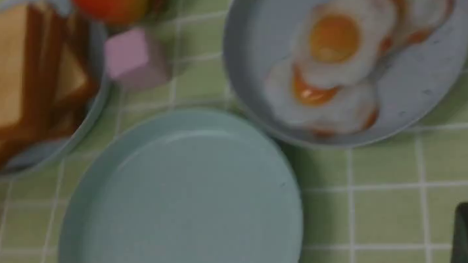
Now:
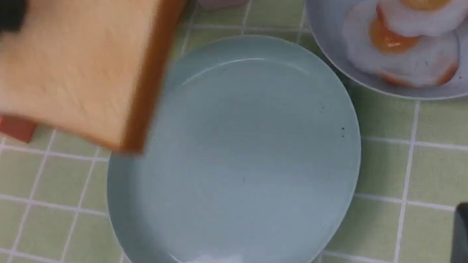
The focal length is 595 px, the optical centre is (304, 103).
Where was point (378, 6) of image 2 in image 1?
[294, 64]
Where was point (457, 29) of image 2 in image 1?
[371, 75]
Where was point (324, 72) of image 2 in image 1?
[254, 137]
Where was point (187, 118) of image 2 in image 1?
[129, 205]
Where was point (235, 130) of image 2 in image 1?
[179, 208]
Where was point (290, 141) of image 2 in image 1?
[234, 209]
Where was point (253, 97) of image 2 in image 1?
[191, 172]
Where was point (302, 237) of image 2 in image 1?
out of view
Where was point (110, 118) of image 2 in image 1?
moved
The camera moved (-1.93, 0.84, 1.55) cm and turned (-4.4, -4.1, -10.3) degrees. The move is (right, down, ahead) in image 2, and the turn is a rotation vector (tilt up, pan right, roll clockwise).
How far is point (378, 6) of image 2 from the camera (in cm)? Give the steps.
Match in image 1: (294, 64)
Lens distortion: small
Corrected for the turn = (294, 64) rotated by (4.4, 4.1, 10.3) degrees = (348, 21)
Disparity in x = 348 − 378 = -30 px
Pixels from centre = 348 − 304 = 44 px
Depth = (focal length × move right − pixels from centre × move ahead) ÷ disparity = (595 × (-1.93) − 44 × 1.55) ÷ (-30) = (-1148.35 − 68.2) ÷ (-30) = -1216.55 ÷ (-30) = 40.6 cm
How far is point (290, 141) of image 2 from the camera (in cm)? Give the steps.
Match in image 1: (234, 209)
Lens distortion: small
Corrected for the turn = (234, 209) rotated by (4.4, 4.1, 10.3) degrees = (264, 152)
Disparity in x = 264 − 290 = -26 px
Pixels from centre = 264 − 304 = -40 px
Depth = (focal length × move right − pixels from centre × move ahead) ÷ disparity = (595 × (-1.93) − (-40) × 1.55) ÷ (-26) = (-1148.35 − (-62)) ÷ (-26) = -1086.35 ÷ (-26) = 41.8 cm
